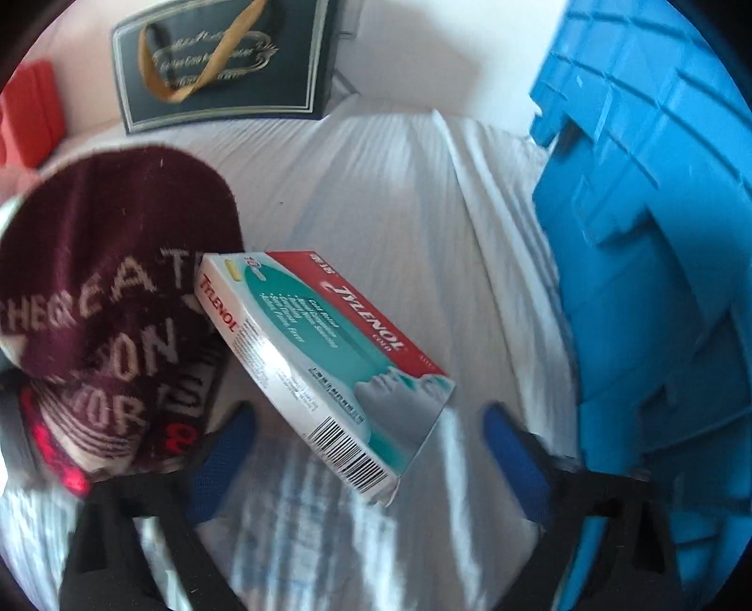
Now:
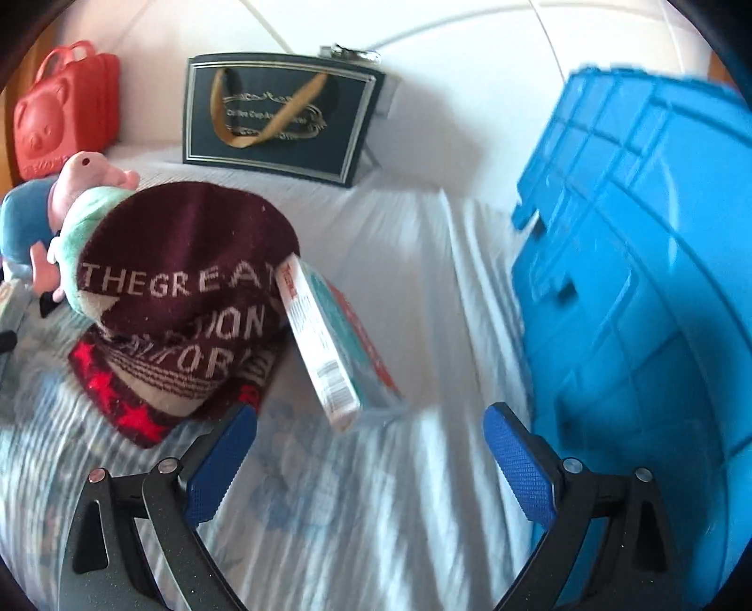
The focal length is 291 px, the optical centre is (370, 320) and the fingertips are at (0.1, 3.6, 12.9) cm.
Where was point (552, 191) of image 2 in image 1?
[590, 94]
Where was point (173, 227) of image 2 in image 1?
[59, 229]
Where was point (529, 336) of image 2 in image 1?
[568, 284]
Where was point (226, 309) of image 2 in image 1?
[119, 337]
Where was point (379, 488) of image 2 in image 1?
[377, 535]
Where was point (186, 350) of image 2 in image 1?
[93, 398]
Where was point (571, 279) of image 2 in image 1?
[650, 215]
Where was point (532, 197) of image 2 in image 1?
[557, 104]
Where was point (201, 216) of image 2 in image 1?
[86, 205]
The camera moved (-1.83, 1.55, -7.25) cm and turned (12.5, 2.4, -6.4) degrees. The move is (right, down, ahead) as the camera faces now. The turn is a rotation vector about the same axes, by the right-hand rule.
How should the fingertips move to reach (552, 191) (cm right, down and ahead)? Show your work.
Match in image 1: (590, 94)
Lens distortion: too large to triangulate
Depth by eye ≈ 20.7 cm
Right of the camera ≈ 16.5 cm
Down from the camera ≈ -11.7 cm
From the fingertips = (right, down, depth) - fingertips = (16.5, -11.7, 20.7) - (0.1, 3.6, 12.9) = (16.4, -15.3, 7.8) cm
Between the fingers? no
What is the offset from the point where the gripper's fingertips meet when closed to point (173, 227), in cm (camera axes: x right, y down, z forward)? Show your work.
Match in image 1: (59, 229)
Lens distortion: too large to triangulate
Depth by eye ≈ 13.9 cm
Right of the camera ≈ -11.9 cm
Down from the camera ≈ -5.7 cm
From the fingertips = (right, down, depth) - fingertips = (-11.9, -5.7, 13.9) - (0.1, 3.6, 12.9) = (-12.0, -9.3, 1.0) cm
Between the fingers? no
